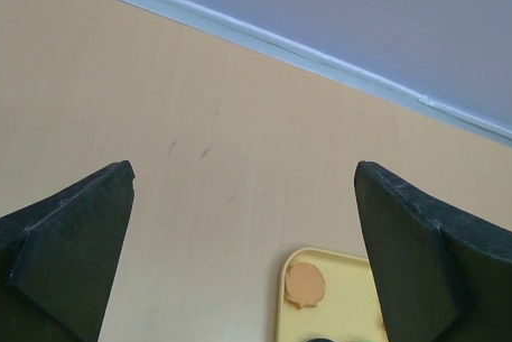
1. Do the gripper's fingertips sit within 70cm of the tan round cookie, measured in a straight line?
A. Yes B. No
A. Yes
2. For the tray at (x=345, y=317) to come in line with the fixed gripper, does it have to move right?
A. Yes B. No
B. No
